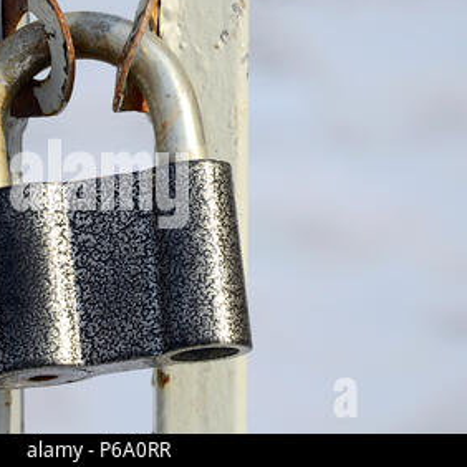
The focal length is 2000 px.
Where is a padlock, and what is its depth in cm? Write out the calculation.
Pixel: (85, 250)
Opposite edges: (75, 15), (101, 373)
Span in the image = sqrt((101 - 75)^2 + (373 - 15)^2) = 359 px
Actual span: about 10.0 cm
Distance = focal length * actual span / span in the image = 2000 * 10.0 / 359 = 55.7 cm
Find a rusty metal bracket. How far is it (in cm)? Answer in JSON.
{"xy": [58, 43], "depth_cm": 56.4}
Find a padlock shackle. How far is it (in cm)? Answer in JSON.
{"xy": [35, 58], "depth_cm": 57.8}
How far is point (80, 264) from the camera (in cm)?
56.4
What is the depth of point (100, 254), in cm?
56.5
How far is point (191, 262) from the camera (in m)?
0.56
